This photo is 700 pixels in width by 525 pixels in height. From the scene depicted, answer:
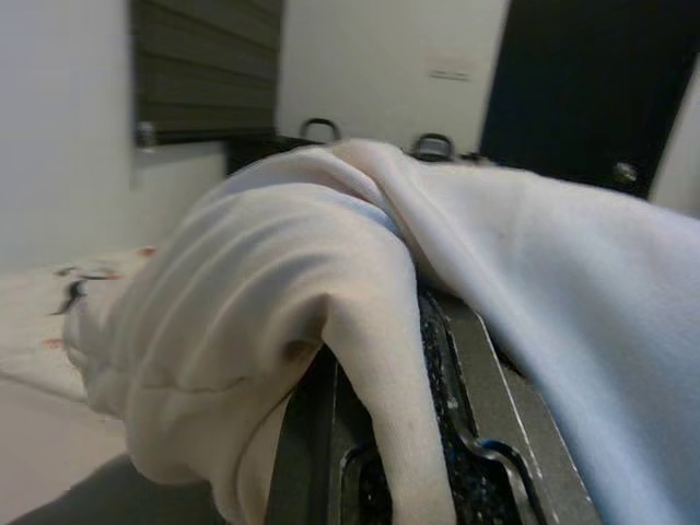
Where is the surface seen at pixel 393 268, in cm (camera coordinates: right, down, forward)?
(0.6, 0.1, 7.5)

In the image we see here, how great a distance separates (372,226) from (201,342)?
0.141 feet

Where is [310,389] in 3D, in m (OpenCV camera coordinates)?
(-0.007, 0.018, 0.066)

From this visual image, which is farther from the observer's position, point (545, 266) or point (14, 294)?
point (14, 294)

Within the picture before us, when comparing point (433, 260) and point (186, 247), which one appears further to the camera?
point (186, 247)

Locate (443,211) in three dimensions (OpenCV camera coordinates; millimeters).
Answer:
(19, -12, 99)

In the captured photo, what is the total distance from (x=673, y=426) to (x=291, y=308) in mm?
60

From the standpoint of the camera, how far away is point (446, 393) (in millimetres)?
62

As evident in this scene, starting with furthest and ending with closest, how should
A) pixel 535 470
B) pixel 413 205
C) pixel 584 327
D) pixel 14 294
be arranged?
pixel 14 294
pixel 413 205
pixel 584 327
pixel 535 470

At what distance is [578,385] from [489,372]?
0.051 ft

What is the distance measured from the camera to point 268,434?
0.086 m

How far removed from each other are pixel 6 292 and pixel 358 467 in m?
1.108

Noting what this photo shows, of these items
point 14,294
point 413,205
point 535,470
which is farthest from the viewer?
point 14,294

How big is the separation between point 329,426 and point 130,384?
0.081m

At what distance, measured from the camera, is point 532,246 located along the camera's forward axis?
0.291 ft

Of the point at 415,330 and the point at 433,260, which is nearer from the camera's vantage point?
the point at 415,330

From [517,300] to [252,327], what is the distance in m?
0.047

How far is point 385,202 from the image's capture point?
102mm

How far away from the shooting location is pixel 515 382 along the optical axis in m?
0.063

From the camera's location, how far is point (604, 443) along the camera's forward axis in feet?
0.206

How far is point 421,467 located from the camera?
0.055 meters

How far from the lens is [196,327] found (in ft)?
0.315

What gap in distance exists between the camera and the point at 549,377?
2.58 inches
